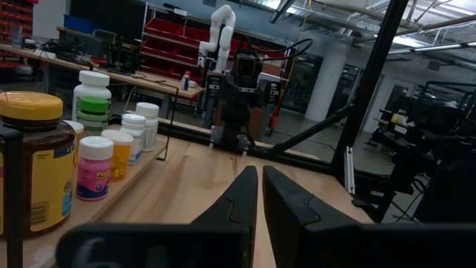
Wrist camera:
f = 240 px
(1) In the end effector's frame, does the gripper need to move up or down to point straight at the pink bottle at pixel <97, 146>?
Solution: Shift down.
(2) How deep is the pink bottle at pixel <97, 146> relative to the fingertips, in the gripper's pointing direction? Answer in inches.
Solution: Around 6.9 in forward.
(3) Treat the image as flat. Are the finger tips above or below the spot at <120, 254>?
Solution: In the image, the finger tips are above the spot at <120, 254>.
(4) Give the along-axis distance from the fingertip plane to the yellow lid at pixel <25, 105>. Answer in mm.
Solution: Approximately 109 mm.
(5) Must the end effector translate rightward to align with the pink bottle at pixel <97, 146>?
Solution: No
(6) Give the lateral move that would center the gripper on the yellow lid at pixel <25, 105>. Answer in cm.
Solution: 19.8 cm to the left, roughly.
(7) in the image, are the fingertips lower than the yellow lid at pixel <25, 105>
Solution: Yes.
